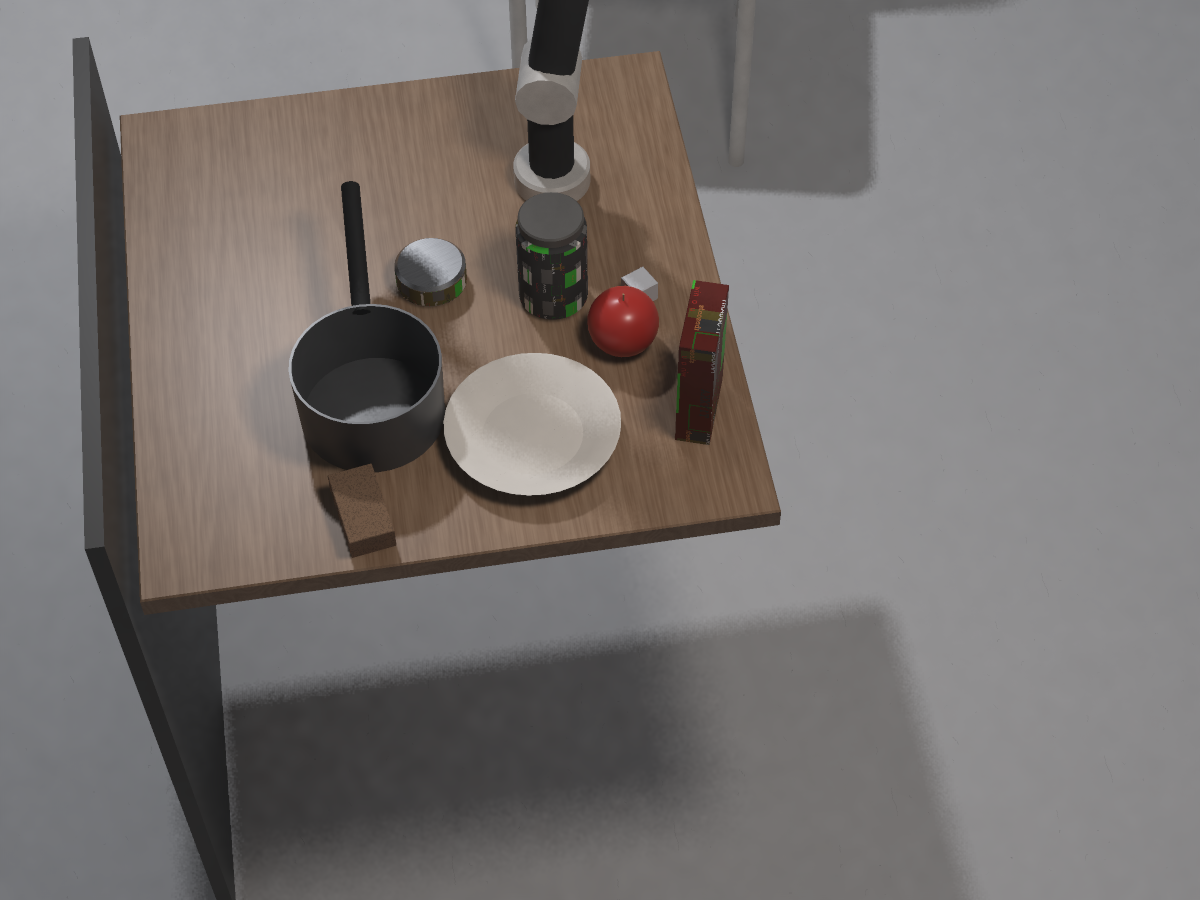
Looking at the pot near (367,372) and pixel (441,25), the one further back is pixel (441,25).
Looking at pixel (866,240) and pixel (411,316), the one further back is pixel (866,240).
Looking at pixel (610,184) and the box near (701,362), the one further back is pixel (610,184).
